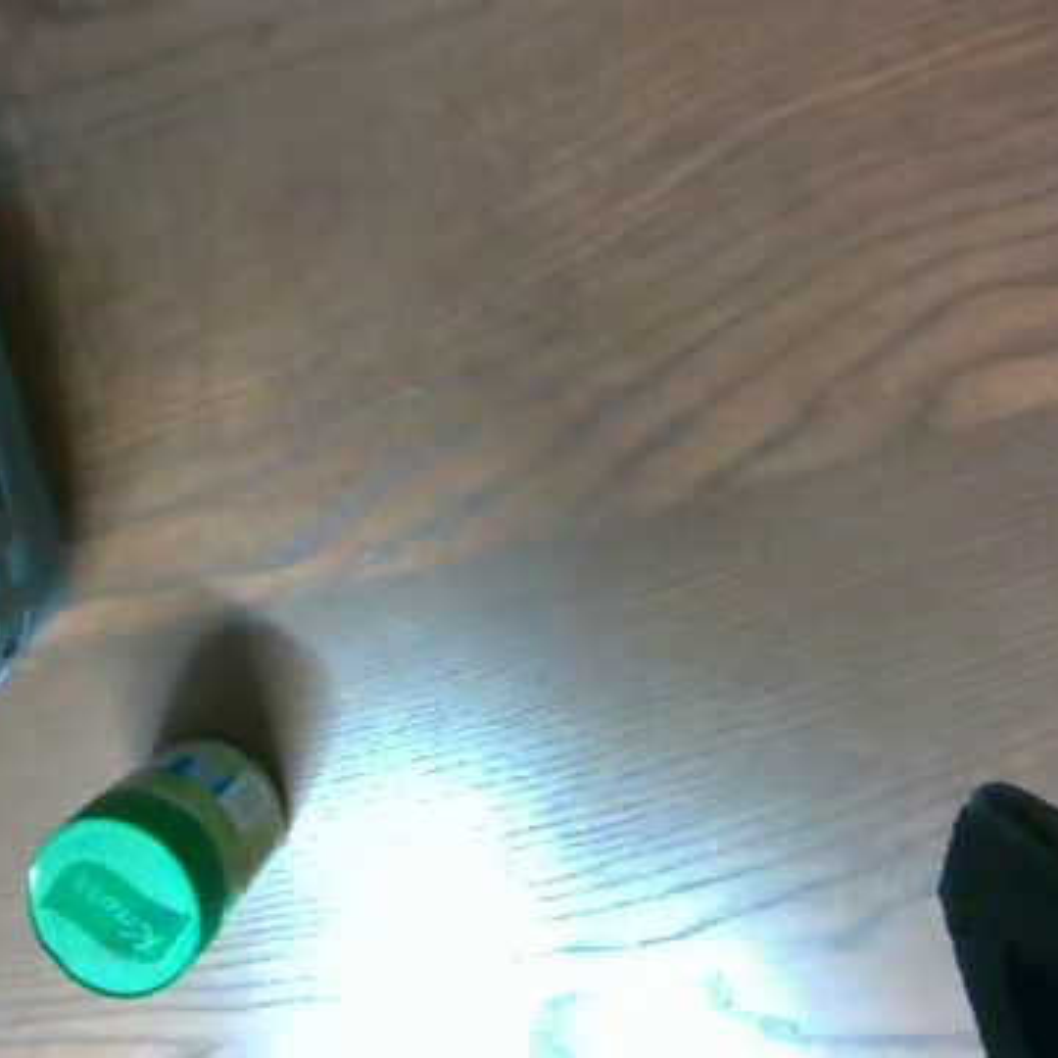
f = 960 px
### In the real world, how wide is the green-lidded jar? (in centimetres)
6.0

